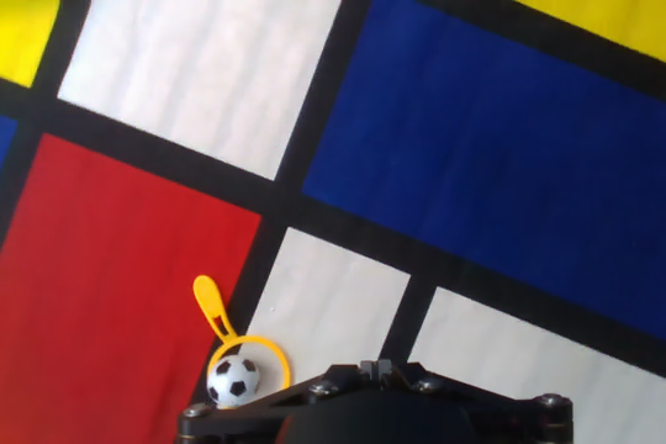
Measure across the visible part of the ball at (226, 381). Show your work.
Actual span ≈ 3.4 cm
Endpoints: (207, 381), (258, 381)
Span in the image = 258 − 207 = 51 px
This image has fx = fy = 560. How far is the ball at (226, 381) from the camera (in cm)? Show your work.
Distance from the camera = focal length × actual span / span in the image = 560 × 3.4 / 51 = 37.3 cm
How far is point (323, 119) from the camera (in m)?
0.405
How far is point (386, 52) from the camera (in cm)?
40.4
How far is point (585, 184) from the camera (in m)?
0.406
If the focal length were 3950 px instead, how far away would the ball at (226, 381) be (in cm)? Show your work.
Distance from the camera = focal length × actual span / span in the image = 3950 × 3.4 / 51 = 263.3 cm
